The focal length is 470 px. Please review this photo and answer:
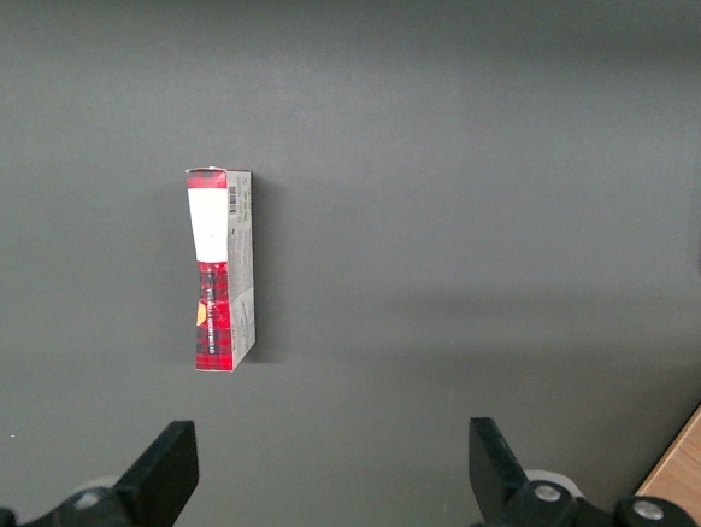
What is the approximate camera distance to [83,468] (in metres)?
0.60

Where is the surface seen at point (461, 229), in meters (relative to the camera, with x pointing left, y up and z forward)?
(-0.127, 0.038, 0.528)

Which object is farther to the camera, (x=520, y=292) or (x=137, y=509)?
(x=520, y=292)

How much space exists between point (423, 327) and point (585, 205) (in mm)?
230

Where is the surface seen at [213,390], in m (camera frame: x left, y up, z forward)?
(0.167, -0.154, 0.570)

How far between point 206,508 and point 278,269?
1.113 ft

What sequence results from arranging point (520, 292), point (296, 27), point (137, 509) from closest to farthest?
point (137, 509) < point (296, 27) < point (520, 292)

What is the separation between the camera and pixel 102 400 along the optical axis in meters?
0.58

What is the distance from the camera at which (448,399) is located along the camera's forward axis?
56.8cm

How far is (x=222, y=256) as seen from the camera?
0.44 metres

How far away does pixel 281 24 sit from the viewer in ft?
1.63

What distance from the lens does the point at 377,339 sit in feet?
1.82

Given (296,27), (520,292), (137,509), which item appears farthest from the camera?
(520,292)

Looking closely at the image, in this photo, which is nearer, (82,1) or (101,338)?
(82,1)

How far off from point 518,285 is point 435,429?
0.678ft

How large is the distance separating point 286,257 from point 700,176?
0.47m

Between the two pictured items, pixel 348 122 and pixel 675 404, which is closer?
pixel 348 122

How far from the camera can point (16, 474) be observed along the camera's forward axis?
1.958ft

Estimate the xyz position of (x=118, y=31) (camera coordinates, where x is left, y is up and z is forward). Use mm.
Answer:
(244, 243, 501)

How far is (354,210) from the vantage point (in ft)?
1.73

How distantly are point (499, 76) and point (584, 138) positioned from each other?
0.12 m

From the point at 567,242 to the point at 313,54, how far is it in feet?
1.15

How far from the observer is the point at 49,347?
564 mm
